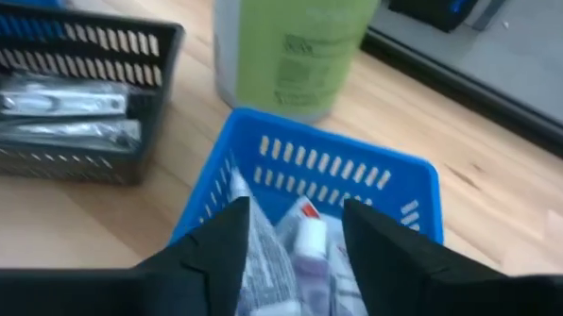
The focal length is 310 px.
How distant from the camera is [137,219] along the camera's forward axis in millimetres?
179

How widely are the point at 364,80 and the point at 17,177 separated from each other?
0.275 m

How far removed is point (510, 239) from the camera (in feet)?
0.711

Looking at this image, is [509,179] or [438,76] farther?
[438,76]

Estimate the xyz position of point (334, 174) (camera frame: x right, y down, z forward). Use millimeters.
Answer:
(30, 10, 174)

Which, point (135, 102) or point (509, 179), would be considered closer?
point (135, 102)

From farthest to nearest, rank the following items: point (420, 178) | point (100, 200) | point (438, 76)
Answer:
point (438, 76) → point (100, 200) → point (420, 178)

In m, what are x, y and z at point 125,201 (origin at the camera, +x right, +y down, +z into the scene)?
(-0.096, 0.027, 0.184)

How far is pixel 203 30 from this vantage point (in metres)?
0.295

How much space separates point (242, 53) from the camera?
0.192 m

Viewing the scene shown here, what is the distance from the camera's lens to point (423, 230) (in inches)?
5.96

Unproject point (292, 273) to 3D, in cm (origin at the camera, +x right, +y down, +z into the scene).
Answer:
(0.5, 5.3, 14.1)

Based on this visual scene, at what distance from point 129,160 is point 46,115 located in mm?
91

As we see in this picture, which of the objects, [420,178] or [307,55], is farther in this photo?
[307,55]

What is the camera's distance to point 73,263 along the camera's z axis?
160 millimetres

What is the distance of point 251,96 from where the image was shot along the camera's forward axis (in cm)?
21.8

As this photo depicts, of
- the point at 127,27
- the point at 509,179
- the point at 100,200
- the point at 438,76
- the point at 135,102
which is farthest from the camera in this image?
the point at 438,76

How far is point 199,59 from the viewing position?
10.62 inches

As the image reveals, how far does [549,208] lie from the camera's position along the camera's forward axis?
0.238m

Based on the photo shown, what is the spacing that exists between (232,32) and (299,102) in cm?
6.5

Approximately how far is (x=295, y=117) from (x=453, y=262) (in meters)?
0.176

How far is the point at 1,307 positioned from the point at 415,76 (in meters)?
0.327
